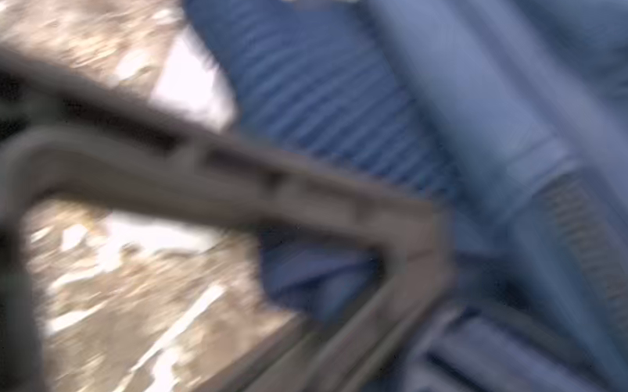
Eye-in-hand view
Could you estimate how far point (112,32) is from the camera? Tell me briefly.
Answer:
Maybe 12.1 in.
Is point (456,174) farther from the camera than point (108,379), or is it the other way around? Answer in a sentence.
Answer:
The more distant is point (108,379).
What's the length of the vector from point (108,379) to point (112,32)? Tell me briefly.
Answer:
Approximately 6.9 in.
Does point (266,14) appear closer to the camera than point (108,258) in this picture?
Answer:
Yes.
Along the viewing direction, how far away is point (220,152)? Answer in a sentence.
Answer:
It's about 2.6 in away.
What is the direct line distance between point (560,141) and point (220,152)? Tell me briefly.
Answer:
Straight line: 2.1 in.
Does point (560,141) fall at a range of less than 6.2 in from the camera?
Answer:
Yes.
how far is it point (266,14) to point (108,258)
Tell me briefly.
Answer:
6.5 in
